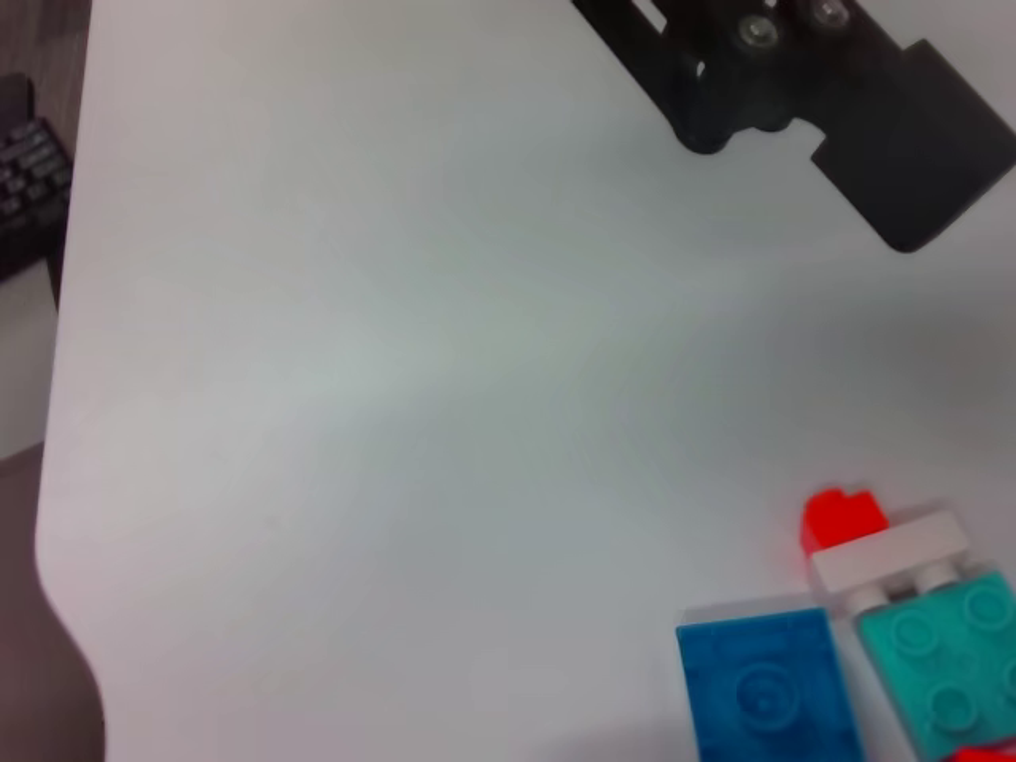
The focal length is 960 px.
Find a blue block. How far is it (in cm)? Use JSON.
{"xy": [767, 694], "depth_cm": 19.8}
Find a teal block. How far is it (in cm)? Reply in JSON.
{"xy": [940, 646], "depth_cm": 19.7}
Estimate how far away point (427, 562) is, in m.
0.24
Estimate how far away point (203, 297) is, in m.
0.31
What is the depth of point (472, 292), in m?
0.29
